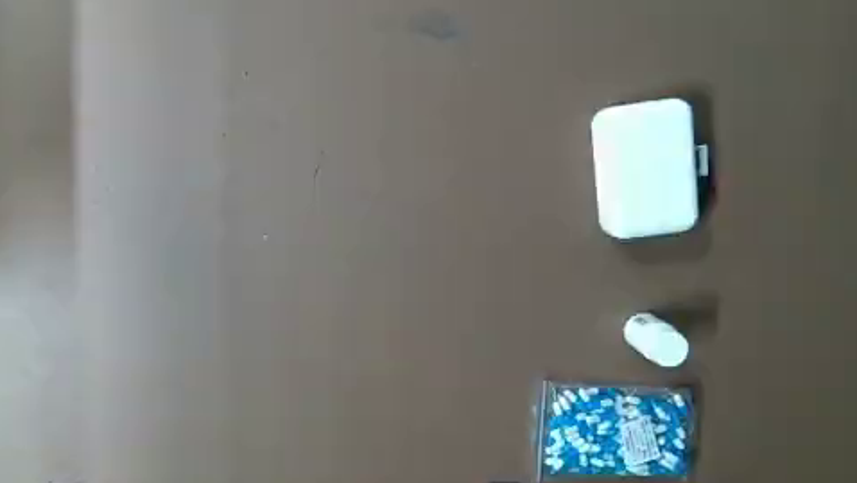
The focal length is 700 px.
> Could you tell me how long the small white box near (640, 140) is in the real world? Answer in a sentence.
I'd guess 0.109 metres.
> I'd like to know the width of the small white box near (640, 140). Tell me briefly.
0.077 metres wide.
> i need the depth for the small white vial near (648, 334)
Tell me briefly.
Depth: 0.580 metres.
